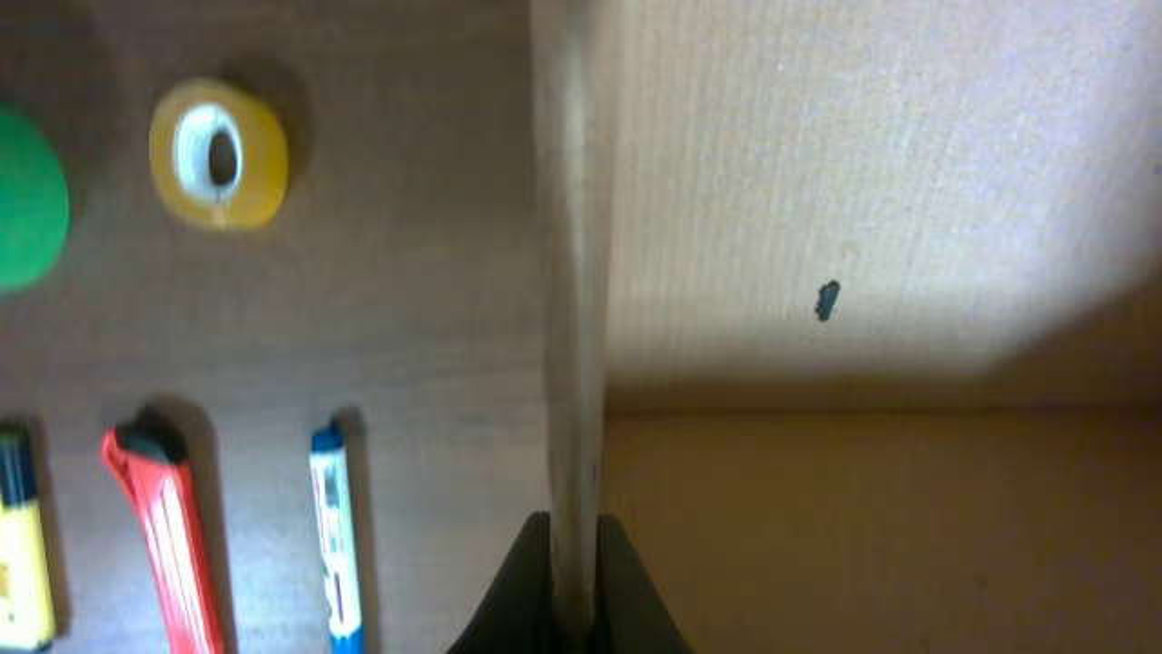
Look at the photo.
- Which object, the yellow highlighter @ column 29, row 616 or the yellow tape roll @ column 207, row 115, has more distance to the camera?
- I think the yellow highlighter.
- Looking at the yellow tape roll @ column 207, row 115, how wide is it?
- Probably around 5 cm.
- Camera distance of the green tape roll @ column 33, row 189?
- The camera is 26 cm from the green tape roll @ column 33, row 189.
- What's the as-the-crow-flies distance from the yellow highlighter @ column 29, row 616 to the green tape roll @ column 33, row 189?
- About 21 cm.
